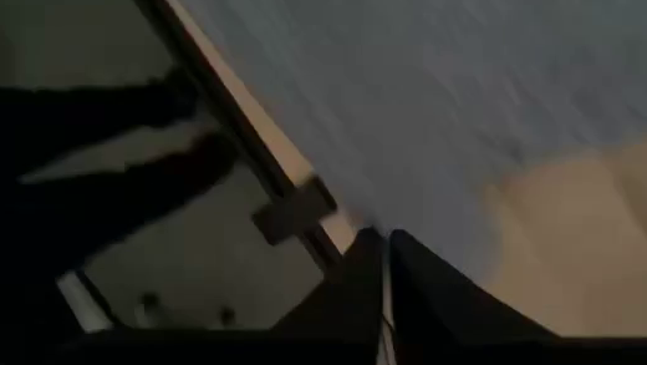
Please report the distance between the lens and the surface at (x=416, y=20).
Roughly 19.2 cm from the viewpoint.
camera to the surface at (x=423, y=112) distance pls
Roughly 20.8 cm from the viewpoint.
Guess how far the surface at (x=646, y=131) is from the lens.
About 16.9 cm from the camera.
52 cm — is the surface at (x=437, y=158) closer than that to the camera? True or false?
True.
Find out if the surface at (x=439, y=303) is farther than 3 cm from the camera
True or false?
True.
